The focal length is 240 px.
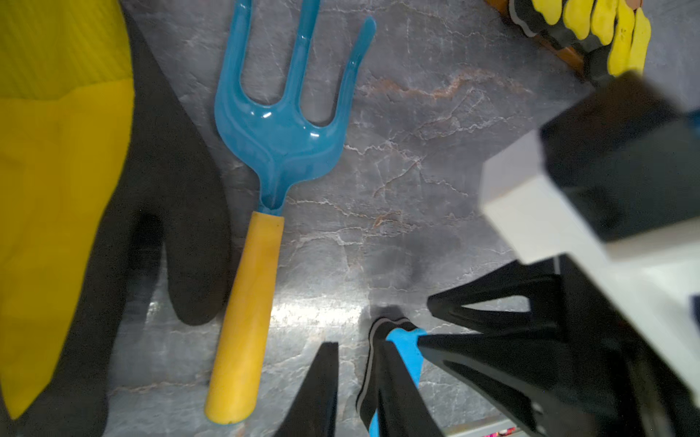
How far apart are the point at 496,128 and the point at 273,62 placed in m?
0.19

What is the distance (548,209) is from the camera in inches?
2.75

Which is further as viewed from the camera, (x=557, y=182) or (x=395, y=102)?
(x=395, y=102)

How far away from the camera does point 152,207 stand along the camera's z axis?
0.10 m

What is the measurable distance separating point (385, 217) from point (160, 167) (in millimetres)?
129

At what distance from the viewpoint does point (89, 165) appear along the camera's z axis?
3.48 inches

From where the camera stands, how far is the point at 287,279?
15.1 cm

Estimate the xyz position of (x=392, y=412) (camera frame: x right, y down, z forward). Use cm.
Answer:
(1.0, 4.7, 6.3)

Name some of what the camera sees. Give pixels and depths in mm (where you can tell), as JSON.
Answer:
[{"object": "blue garden fork", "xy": [280, 140], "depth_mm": 134}, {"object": "yellow-and-black glove", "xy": [56, 189]}]

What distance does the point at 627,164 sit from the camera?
0.188 ft

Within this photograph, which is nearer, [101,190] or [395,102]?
[101,190]

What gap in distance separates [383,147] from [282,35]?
0.09m

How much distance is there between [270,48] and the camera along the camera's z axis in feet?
0.45

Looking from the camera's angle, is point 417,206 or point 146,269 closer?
point 146,269

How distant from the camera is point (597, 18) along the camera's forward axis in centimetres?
21.6

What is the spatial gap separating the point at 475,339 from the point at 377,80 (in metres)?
0.16

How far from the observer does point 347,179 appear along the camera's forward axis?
16.2cm

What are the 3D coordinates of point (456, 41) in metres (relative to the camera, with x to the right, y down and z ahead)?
(0.081, -0.126, 0.190)
